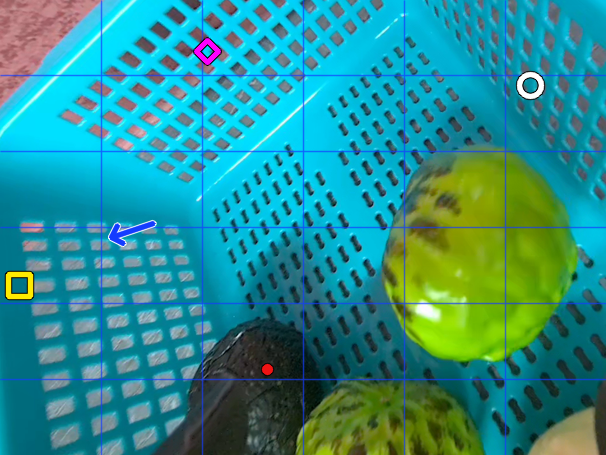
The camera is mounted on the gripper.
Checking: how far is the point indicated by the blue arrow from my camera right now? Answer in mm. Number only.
272
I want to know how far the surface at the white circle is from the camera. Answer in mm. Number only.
162
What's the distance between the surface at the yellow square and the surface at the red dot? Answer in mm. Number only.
114
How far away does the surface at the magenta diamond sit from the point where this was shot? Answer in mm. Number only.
243
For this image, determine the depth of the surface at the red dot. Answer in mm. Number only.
205
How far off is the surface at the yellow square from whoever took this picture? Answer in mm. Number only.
231
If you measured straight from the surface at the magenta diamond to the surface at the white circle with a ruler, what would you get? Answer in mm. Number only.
170
